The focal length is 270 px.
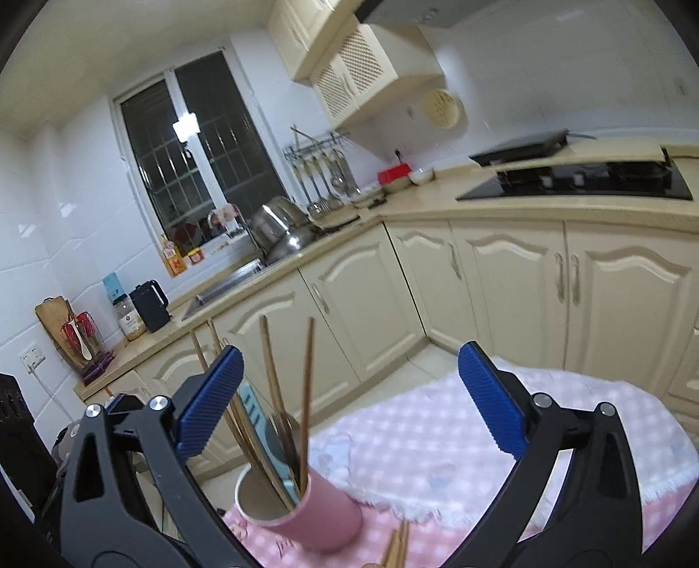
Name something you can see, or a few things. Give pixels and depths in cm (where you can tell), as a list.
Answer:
- black hob (581, 181)
- white fringed overlay (437, 437): 25.4 cm

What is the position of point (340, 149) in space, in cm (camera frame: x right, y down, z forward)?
(-7.2, -78.2, 164.5)

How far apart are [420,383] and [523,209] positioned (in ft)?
3.145

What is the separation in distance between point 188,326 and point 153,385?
13.52 inches

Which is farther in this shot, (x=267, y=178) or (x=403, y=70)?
(x=267, y=178)

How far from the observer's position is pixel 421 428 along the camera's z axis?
27.6cm

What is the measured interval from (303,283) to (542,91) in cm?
126.7

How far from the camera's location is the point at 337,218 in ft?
4.885

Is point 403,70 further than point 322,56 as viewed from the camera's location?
No

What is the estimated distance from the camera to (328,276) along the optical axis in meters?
1.116

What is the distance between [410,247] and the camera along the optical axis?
1.100 metres

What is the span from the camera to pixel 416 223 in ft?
3.252

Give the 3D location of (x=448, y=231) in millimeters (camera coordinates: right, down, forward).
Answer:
(322, -125, 854)

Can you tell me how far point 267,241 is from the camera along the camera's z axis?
1.261 m

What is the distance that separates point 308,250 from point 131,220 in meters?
1.116

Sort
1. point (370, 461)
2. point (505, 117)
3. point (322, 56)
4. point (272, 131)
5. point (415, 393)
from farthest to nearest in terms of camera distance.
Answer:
1. point (272, 131)
2. point (322, 56)
3. point (505, 117)
4. point (415, 393)
5. point (370, 461)

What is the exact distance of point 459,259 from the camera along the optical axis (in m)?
0.873

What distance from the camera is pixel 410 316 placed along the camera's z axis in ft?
4.389
